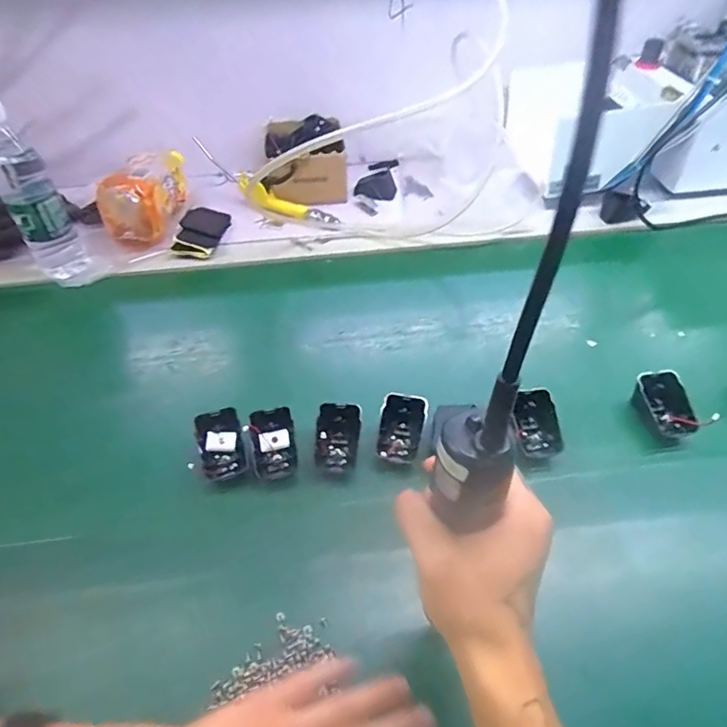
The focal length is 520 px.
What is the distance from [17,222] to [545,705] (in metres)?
0.763

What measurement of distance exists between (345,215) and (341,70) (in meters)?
0.311

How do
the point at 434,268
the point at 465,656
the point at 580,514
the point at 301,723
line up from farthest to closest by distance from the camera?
the point at 434,268, the point at 580,514, the point at 301,723, the point at 465,656

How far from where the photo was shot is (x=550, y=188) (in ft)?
2.625

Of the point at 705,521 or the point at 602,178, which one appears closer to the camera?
the point at 705,521

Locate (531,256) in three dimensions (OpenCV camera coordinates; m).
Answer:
(0.241, -0.153, 0.752)

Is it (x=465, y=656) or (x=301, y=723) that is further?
(x=301, y=723)

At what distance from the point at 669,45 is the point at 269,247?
689 mm

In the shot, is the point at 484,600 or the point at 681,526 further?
the point at 681,526

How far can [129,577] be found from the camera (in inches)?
28.20

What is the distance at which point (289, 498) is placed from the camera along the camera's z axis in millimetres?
754

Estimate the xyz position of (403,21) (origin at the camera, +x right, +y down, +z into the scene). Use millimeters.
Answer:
(64, -538, 825)

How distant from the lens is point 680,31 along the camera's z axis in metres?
0.795

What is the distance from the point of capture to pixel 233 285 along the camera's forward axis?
0.738 meters

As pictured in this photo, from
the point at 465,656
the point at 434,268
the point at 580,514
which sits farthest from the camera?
the point at 434,268

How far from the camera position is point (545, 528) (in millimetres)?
287

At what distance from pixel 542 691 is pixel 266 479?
1.003 feet

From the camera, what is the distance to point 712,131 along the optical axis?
2.519ft

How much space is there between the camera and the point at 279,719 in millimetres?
317

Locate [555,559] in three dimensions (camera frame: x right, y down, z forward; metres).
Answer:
(0.167, 0.170, 0.455)

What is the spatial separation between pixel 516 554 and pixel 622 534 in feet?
0.865

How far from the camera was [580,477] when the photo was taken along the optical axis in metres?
0.512

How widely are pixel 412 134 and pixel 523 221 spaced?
0.873 feet
